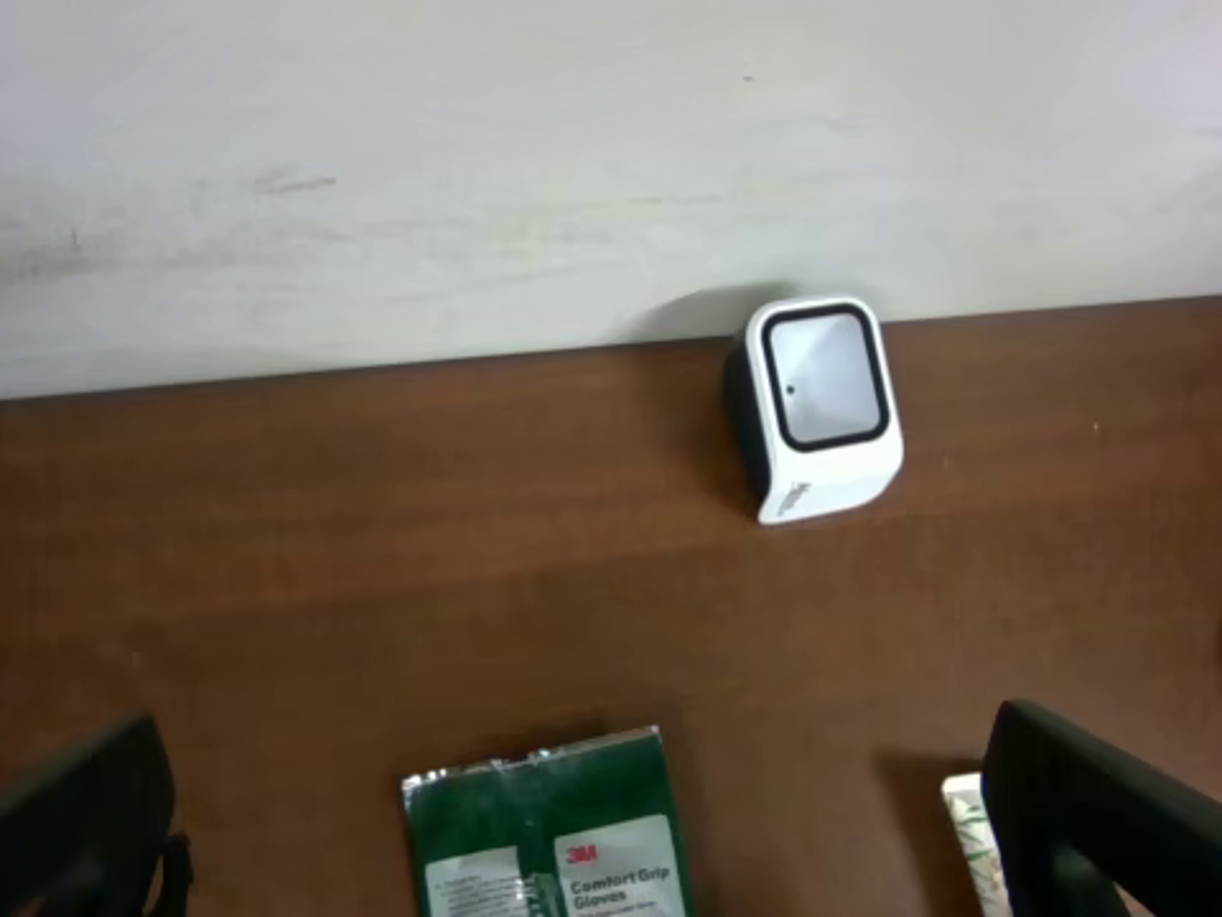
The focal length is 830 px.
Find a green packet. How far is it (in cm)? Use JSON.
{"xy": [543, 831], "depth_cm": 43.8}
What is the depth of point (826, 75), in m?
0.38
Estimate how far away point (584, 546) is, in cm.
51.9
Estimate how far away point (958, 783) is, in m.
0.49
